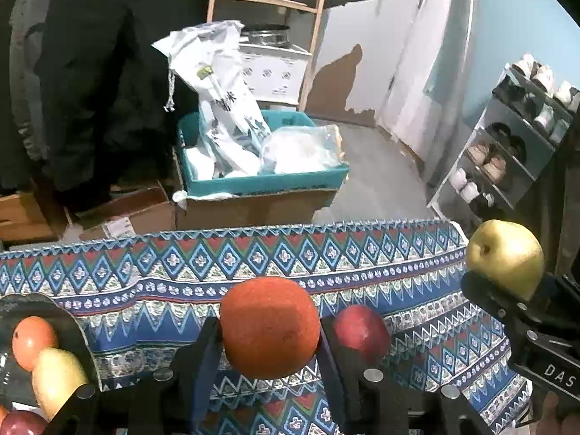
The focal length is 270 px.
If you scanned the image starting at its right edge, which would you reach last, the red apple located at (x=359, y=327) or the orange located at (x=269, y=317)? the orange
Turned upside down by a half turn, would the image show the pear located at (x=490, y=250) in its left half? yes
With a barrier placed midway between the pear located at (x=490, y=250) and the red apple located at (x=359, y=327), which side of it in the image, left or right, would the arm reach to grab the pear located at (x=490, y=250)? right
If you convert top-origin pixel y to y-up coordinates using y' = height - y, which has the larger y', the pear located at (x=490, y=250) or the red apple located at (x=359, y=327)? the pear
For an observer way out past the orange located at (x=269, y=317) and the red apple located at (x=359, y=327), facing the camera, which would be the foreground object, the red apple located at (x=359, y=327) or the orange located at (x=269, y=317)? the red apple
